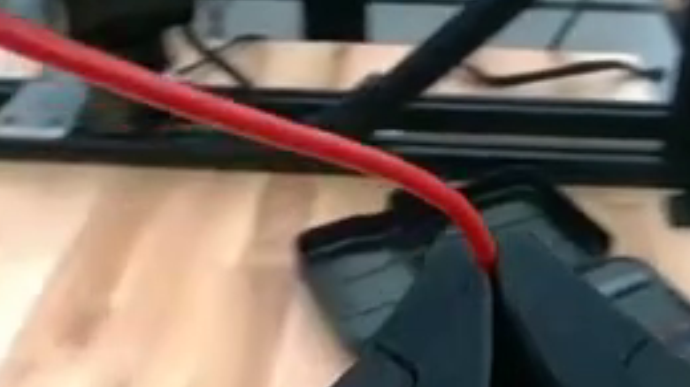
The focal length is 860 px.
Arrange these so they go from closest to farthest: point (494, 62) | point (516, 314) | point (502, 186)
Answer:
point (516, 314) < point (502, 186) < point (494, 62)

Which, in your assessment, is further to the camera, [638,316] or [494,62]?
[494,62]

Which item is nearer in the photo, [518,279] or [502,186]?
[518,279]

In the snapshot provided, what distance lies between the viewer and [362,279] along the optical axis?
0.46 m

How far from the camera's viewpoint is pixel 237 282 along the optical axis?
0.48 m

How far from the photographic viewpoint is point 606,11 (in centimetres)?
242.4

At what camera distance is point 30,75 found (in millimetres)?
659

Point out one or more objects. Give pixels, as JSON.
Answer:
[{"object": "red cord", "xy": [86, 72]}]

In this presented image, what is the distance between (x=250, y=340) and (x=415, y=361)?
15.03 inches

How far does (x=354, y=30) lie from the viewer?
38.99 inches

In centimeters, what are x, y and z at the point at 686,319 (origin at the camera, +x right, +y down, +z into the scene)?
(16.7, 6.2, 41.4)

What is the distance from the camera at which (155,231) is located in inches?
20.26

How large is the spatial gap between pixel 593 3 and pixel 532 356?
255.0 cm

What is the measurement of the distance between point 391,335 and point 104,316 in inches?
16.08

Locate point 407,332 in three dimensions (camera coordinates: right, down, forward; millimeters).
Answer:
(6, 12, 75)

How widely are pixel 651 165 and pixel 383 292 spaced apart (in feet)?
0.65

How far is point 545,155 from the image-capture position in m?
0.53

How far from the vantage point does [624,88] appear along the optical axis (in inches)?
24.48
